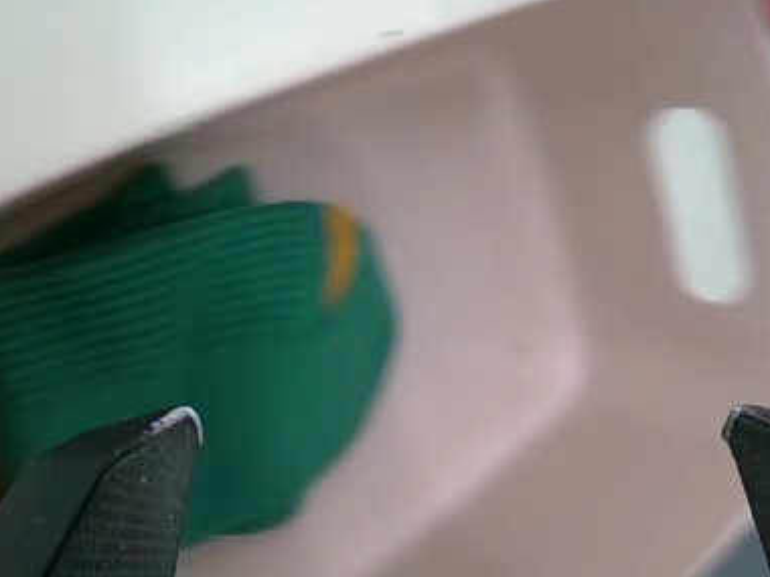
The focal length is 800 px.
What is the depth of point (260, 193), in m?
0.22
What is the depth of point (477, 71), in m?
0.27
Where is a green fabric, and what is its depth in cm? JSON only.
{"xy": [167, 296], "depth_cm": 19.2}
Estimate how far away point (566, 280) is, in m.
0.30
